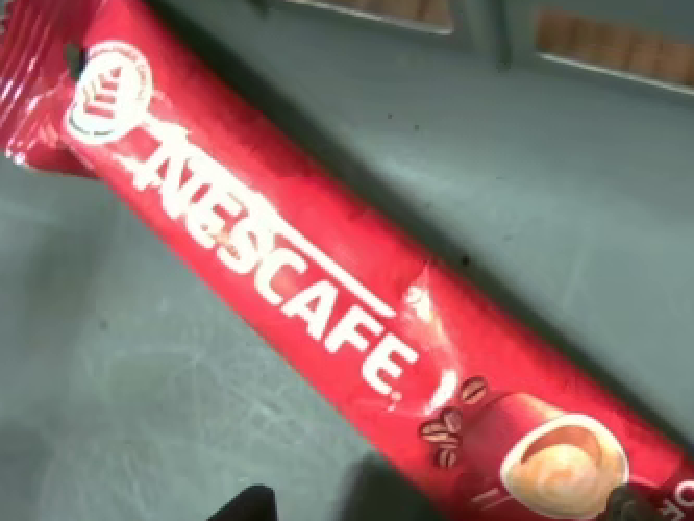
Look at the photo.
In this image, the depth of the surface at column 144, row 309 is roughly 0.119 m.
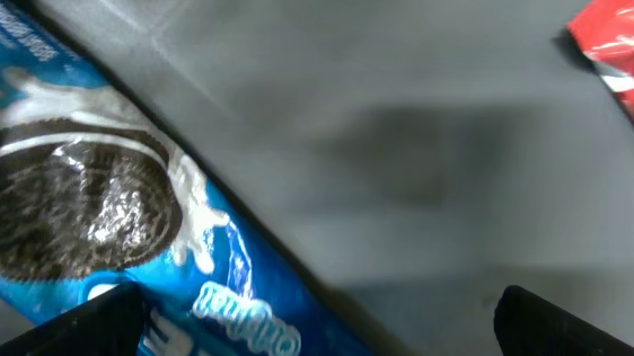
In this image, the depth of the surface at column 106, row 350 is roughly 0.085 m.
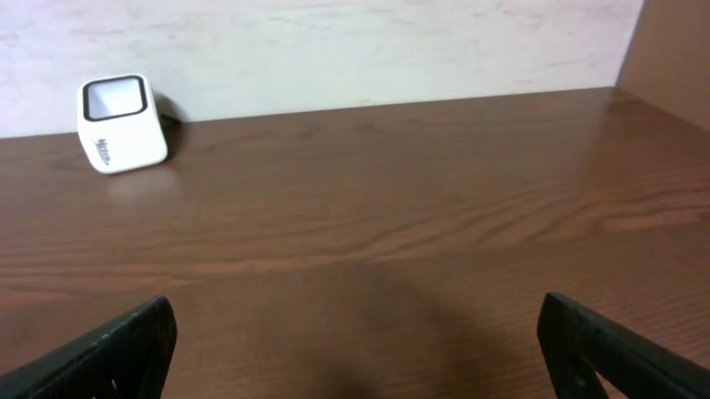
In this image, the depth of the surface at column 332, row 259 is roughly 0.313 m.
